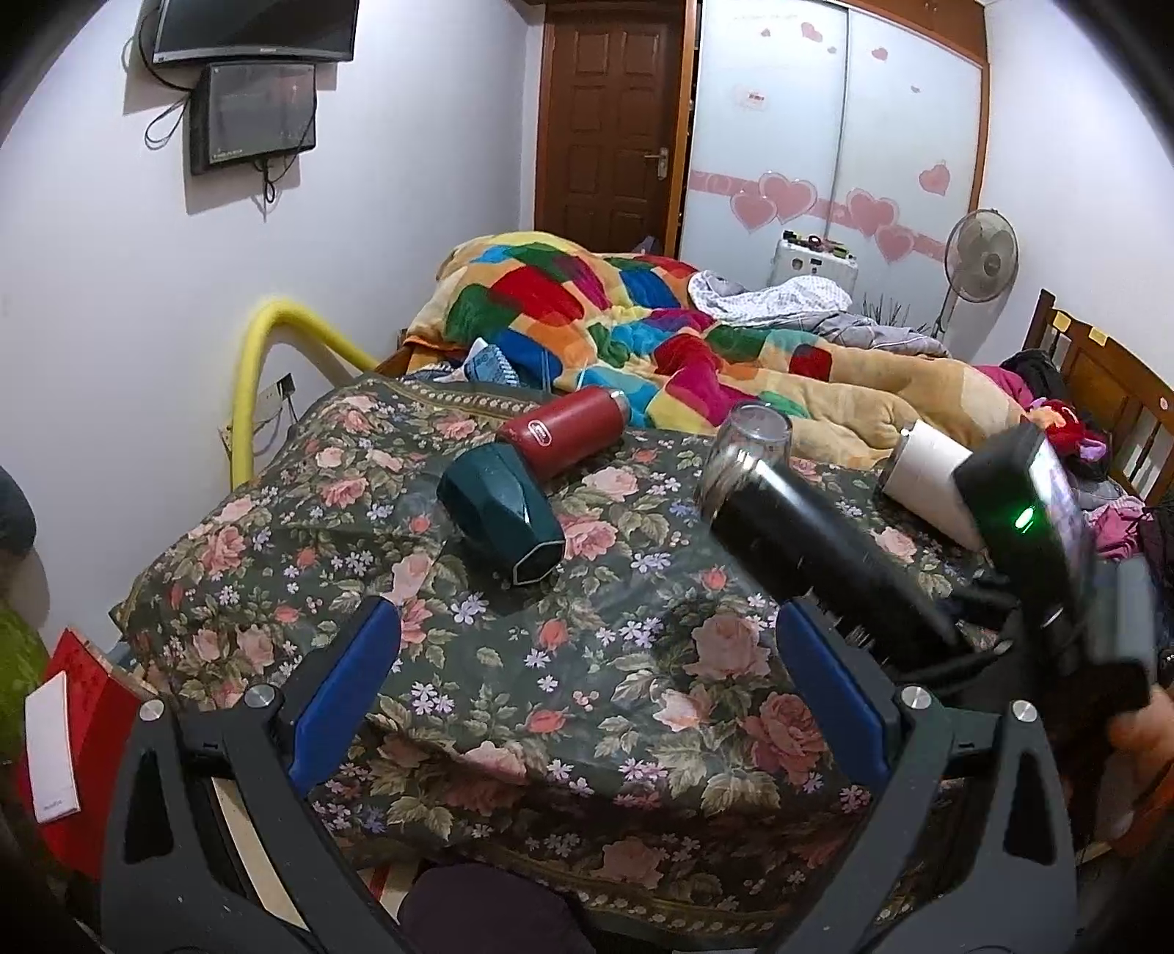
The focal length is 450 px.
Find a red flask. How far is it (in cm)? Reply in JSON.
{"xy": [565, 434], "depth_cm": 37.5}
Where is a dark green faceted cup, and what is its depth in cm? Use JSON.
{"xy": [506, 514], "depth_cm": 28.9}
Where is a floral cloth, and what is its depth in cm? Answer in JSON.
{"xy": [587, 698], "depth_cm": 25.0}
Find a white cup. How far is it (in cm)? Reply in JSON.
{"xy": [932, 478], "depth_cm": 32.4}
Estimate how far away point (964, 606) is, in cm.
16.8
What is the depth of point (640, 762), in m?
0.218
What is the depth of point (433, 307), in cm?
83.9
